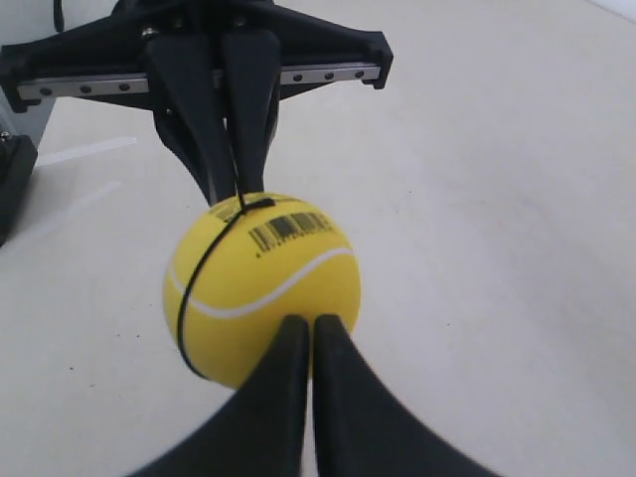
<question>Which object, the spot at (579,140) or the spot at (130,64), has more distance to the camera?</question>
<answer>The spot at (579,140).</answer>
<question>Find the distance between the spot at (526,404) and the camera.</question>
<answer>26.3 centimetres.</answer>
<question>Determine the distance from the spot at (130,64) to the spot at (423,212).</question>
<answer>26.3 centimetres.</answer>
<question>Estimate the camera's range to the spot at (423,212).</question>
<answer>39.1 centimetres.</answer>
<question>Between the spot at (274,461) and the spot at (118,139), how far is it?</question>
<answer>51.8 centimetres.</answer>
<question>Please report the distance between the lens and the spot at (442,62).</question>
<answer>60.2 centimetres.</answer>
<question>distance from the spot at (442,62) to the spot at (579,140)?</question>
<answer>21.3 centimetres.</answer>
